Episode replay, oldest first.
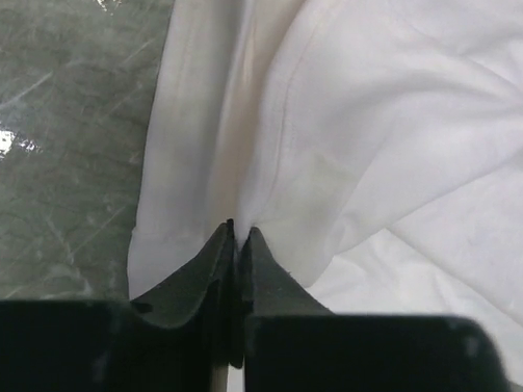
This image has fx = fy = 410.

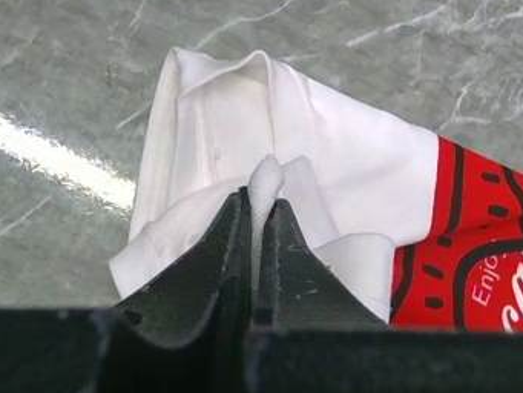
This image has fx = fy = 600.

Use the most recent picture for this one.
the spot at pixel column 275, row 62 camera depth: 33.5 centimeters
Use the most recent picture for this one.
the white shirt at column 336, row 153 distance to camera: 35.1 centimeters
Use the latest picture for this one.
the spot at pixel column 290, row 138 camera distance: 34.4 centimeters
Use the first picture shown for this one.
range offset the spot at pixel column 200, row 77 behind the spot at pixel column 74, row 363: 15.3 centimeters
